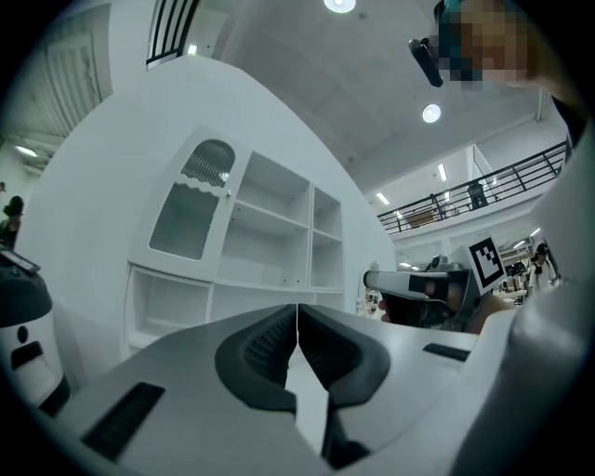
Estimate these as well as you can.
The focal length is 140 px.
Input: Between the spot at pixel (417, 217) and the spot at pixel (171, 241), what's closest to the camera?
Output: spot at pixel (171, 241)
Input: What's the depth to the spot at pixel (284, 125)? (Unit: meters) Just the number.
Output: 1.31
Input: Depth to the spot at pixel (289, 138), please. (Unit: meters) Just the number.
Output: 1.29
